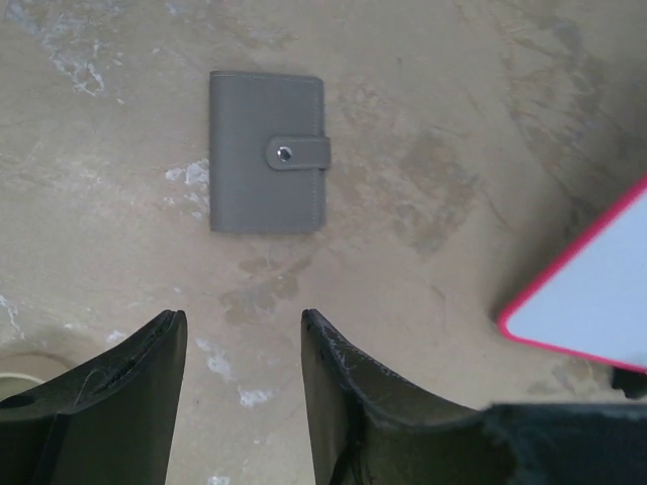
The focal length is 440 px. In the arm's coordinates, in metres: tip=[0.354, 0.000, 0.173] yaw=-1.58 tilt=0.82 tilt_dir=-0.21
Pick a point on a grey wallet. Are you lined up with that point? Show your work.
Grey wallet: pixel (269, 157)
Spot straight below the gripper: (205, 275)
Offset right in the image ~ 0.040 m
Offset up in the image ~ 0.079 m
Image right, in the arm's axes = (cos(yaw), sin(yaw)) = (cos(-1.58), sin(-1.58)) = (-0.009, -1.000)
Image up, in the arm's axes = (-sin(yaw), cos(yaw)) = (1.000, -0.009)
Move = offset right * image right + offset up * image up = 0.040 * (-0.009, -1.000) + 0.079 * (1.000, -0.009) = (0.079, -0.041) m
Goal = tip + move = (0.354, 0.000) + (0.079, -0.041) = (0.433, -0.041) m
Length of the move = sqrt(0.079**2 + (-0.041)**2) = 0.089 m
Lined up (within 0.02 m)? 0.089 >= 0.02, so no
